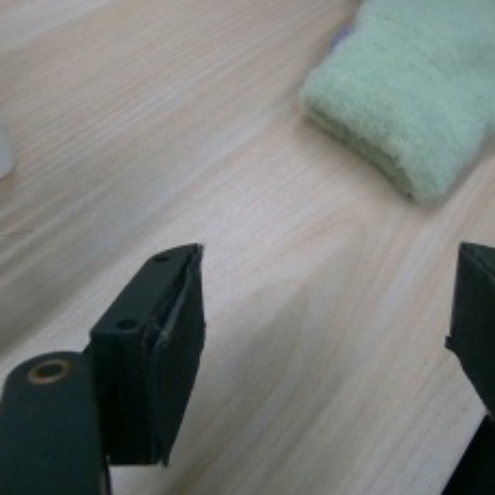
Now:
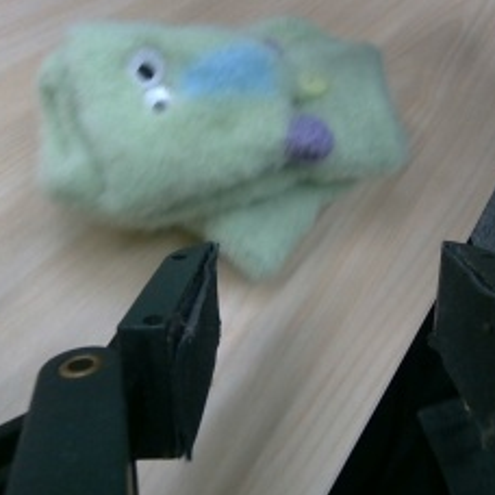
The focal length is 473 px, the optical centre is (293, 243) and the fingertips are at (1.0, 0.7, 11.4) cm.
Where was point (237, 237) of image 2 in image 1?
[423, 154]
